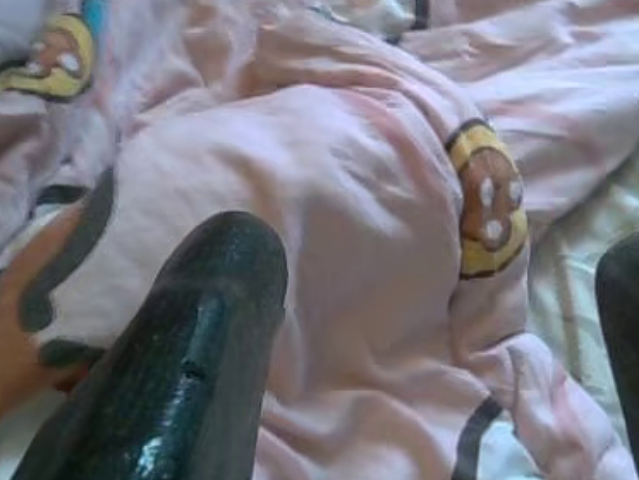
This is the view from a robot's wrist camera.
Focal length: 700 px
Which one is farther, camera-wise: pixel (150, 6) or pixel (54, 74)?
pixel (150, 6)
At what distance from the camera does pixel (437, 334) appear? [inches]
14.1
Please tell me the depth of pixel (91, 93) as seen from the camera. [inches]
16.0
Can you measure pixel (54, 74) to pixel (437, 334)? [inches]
9.8
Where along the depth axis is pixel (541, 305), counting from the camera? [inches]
15.5
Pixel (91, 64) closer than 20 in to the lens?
yes
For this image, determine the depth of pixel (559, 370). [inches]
14.1
